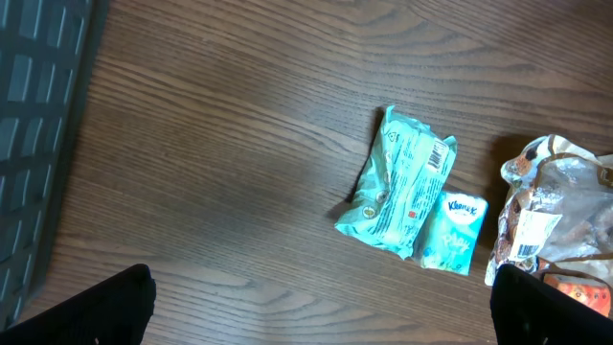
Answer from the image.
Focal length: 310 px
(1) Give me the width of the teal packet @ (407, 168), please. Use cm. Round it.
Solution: about 7 centimetres
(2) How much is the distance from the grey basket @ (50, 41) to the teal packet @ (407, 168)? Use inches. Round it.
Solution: about 11 inches
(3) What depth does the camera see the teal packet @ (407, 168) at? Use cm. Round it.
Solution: about 27 centimetres
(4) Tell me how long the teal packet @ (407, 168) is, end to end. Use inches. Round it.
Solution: about 5 inches
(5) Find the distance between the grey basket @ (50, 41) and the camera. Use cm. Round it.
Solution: about 19 centimetres
